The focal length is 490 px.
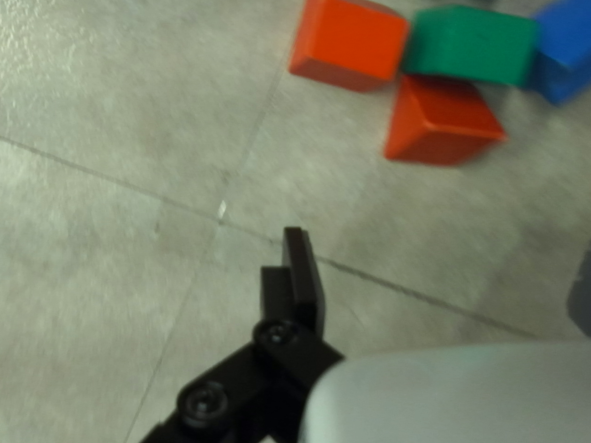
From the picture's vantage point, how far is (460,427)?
0.070 m

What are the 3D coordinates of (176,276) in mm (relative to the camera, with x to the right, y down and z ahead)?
(-64, 29, 256)

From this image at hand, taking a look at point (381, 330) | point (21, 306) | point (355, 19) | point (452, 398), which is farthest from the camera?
point (381, 330)

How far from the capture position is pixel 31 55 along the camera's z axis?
0.209 meters

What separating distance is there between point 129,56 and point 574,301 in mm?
199

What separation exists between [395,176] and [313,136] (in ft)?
0.164

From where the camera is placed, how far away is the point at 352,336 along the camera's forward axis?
29.2 cm

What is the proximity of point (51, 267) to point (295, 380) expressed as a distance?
19.2 centimetres

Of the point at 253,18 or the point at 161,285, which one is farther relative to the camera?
the point at 161,285

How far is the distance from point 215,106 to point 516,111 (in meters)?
0.157

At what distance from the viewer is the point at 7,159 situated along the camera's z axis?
0.220 m

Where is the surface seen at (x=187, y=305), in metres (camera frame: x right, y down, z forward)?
(-0.059, 0.047, 0.263)

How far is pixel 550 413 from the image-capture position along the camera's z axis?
7.3 cm

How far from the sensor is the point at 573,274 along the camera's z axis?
0.310 m

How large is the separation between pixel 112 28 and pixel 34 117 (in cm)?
5.4

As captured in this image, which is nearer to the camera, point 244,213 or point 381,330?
point 244,213

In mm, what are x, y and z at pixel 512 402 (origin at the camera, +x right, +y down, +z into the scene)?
(31, 26, 75)

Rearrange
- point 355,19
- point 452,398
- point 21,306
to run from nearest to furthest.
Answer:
1. point 452,398
2. point 355,19
3. point 21,306

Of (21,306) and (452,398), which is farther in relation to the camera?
(21,306)

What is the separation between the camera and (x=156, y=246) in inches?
9.80

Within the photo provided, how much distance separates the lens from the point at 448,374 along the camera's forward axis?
0.259 feet

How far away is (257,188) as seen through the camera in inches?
9.89

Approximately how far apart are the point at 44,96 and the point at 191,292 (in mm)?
122
